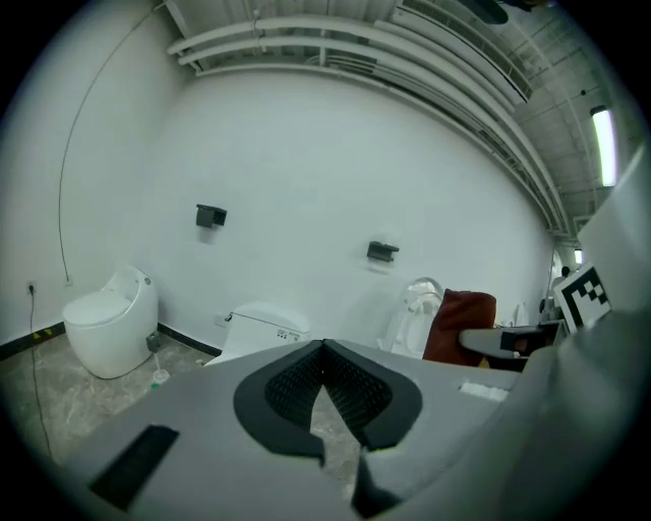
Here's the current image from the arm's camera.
Input: Can you tell how far pixel (336, 332) is from the camera? A rough figure will do.
Output: roughly 102 centimetres
Input: From this vantage point, how far off is pixel (246, 367)? A rough figure will do.
Output: roughly 6 centimetres
Input: how far between pixel (302, 150) and pixel (416, 325)
A rough figure will do.
Output: roughly 136 centimetres
Input: quick q: pixel (416, 325) under 44 centimetres from the cam? Reply YES or NO.
Output: NO
Input: Please report the distance between the lens and pixel (303, 212). A rough figure will do.
Output: roughly 95 centimetres
Input: Tell me if pixel (342, 328) is nearer to the camera than 41 centimetres. Reply YES or NO.
Output: NO
